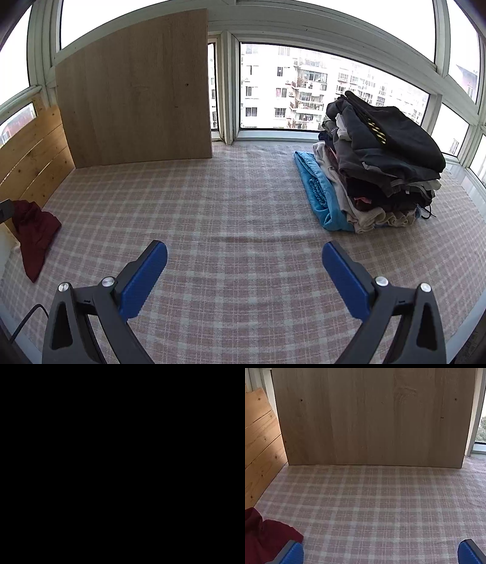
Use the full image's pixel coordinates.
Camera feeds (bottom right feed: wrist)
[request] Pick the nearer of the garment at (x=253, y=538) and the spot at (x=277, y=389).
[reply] the garment at (x=253, y=538)
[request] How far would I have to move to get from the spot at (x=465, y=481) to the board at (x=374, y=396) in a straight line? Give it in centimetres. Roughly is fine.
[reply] approximately 33cm
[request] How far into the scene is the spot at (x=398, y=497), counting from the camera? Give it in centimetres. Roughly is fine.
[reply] approximately 43cm
